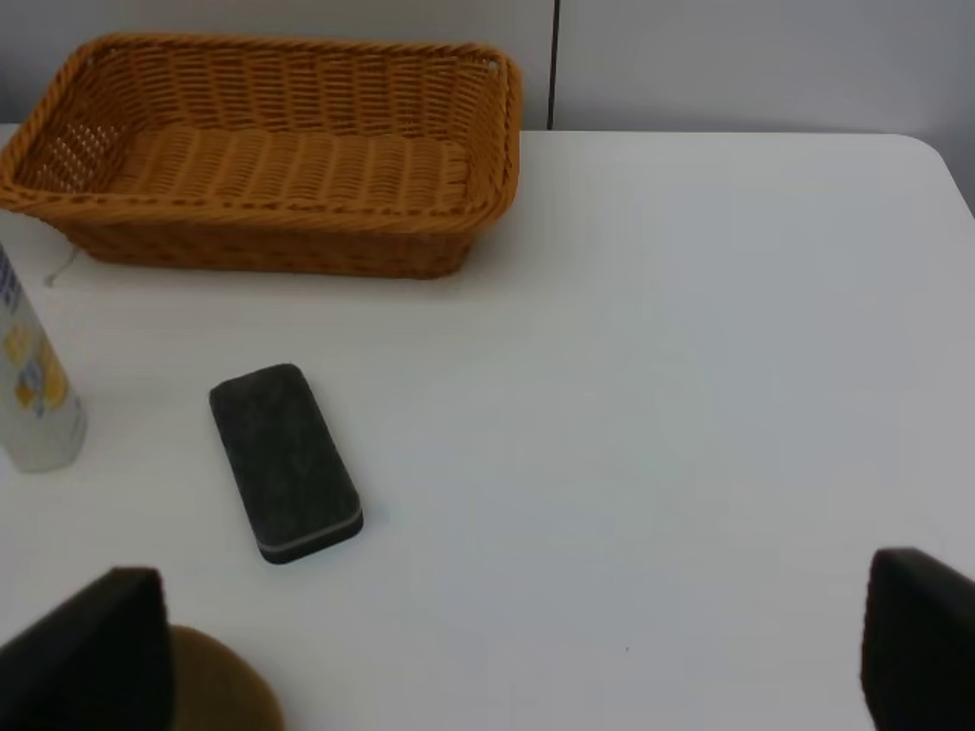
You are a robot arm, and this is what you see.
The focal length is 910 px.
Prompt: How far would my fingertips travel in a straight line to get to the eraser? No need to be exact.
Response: 34 centimetres.

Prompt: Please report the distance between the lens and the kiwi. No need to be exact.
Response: 36 centimetres.

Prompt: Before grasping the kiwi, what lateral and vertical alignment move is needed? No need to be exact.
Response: Left 11 centimetres and down 18 centimetres.

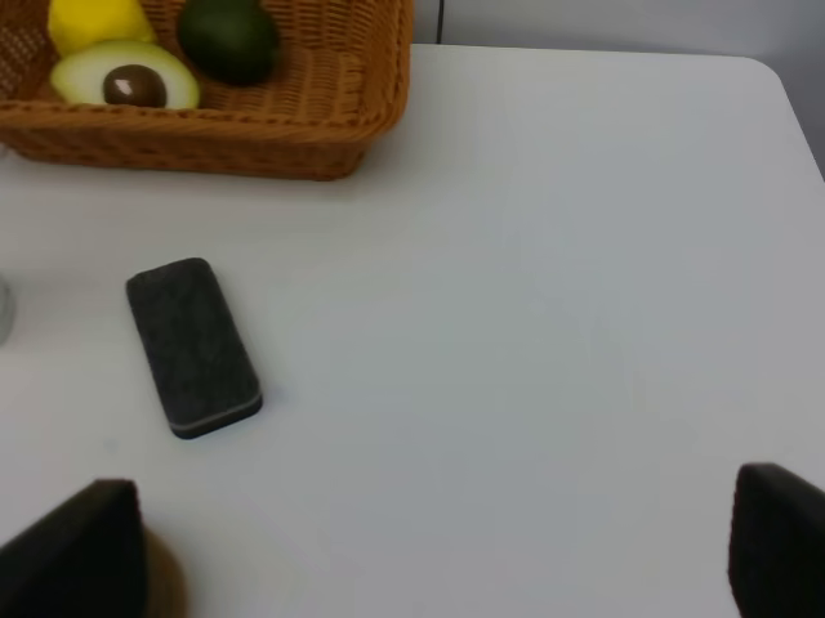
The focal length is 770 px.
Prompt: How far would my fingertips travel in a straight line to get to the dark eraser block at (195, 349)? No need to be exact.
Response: 33 centimetres.

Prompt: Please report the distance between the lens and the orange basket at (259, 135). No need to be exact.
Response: 47 centimetres.

